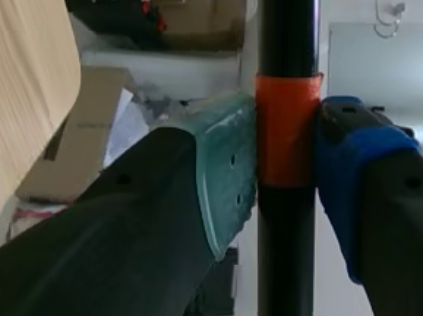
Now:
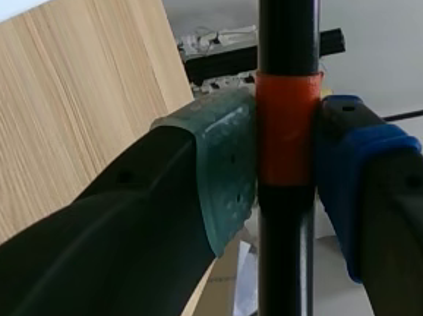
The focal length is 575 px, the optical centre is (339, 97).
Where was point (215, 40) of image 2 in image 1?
out of view
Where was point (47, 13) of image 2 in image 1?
out of view
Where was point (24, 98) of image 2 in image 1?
out of view
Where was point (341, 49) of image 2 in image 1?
out of view
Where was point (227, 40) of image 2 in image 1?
out of view
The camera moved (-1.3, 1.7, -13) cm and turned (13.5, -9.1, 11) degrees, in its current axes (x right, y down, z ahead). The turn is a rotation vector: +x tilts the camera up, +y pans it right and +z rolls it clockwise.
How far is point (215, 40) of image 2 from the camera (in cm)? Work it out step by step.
Same point in image 1: out of view, so can't triangulate
Estimated depth: about 194.7 cm
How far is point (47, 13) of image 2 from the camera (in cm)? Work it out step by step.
Same point in image 1: out of view, so can't triangulate
Estimated depth: about 42.2 cm
